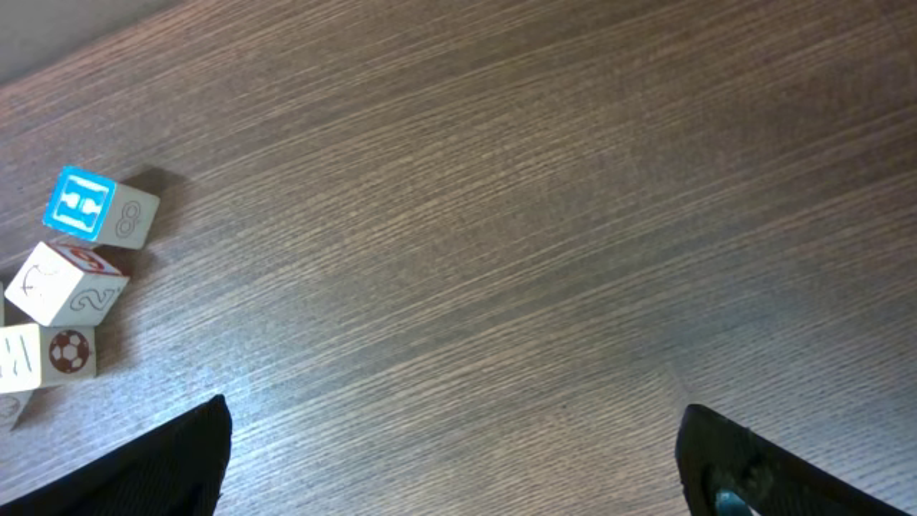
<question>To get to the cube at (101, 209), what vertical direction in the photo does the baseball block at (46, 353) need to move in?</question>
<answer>up</answer>
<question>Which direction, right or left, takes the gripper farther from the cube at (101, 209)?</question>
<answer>right</answer>
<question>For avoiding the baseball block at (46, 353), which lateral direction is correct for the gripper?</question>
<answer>right</answer>
